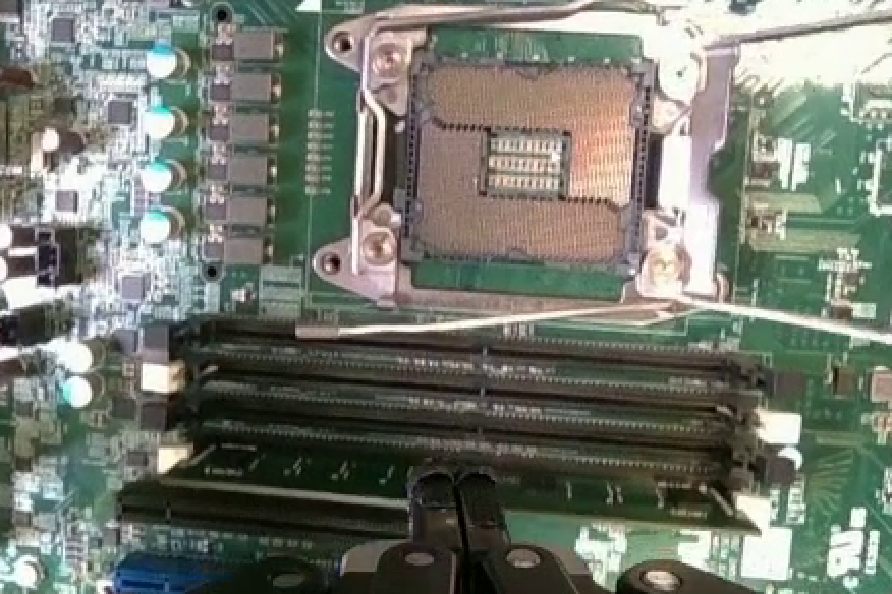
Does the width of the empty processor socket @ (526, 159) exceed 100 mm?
no
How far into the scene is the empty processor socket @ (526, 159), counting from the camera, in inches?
7.8
